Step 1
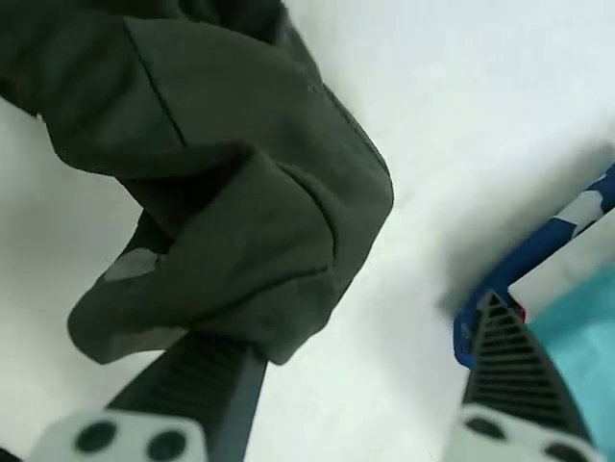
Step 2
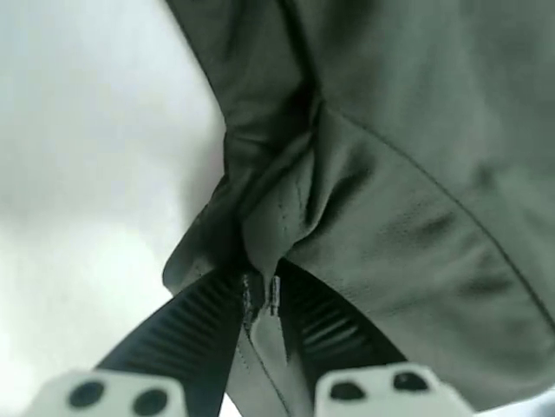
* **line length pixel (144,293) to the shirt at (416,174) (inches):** 4.2
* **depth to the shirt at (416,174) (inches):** 5.0
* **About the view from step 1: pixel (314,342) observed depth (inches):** 9.9
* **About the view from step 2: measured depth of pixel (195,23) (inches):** 4.3
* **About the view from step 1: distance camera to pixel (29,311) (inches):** 9.4
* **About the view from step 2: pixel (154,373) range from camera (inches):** 3.2
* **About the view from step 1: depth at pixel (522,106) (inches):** 8.9
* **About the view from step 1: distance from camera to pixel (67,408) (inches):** 10.0
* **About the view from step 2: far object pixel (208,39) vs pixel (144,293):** pixel (144,293)
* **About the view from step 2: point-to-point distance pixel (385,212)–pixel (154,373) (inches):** 3.3
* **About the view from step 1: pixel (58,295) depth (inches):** 9.3
